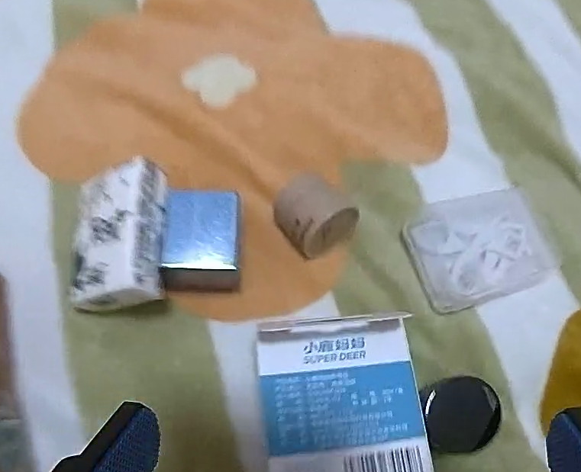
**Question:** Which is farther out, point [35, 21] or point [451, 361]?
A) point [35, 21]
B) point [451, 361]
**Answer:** A

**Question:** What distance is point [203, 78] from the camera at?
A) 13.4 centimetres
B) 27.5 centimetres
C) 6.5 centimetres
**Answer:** B

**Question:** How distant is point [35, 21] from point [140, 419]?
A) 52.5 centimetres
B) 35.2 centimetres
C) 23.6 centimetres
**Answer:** B

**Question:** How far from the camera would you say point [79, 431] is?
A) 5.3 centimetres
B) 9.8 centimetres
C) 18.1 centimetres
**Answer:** C

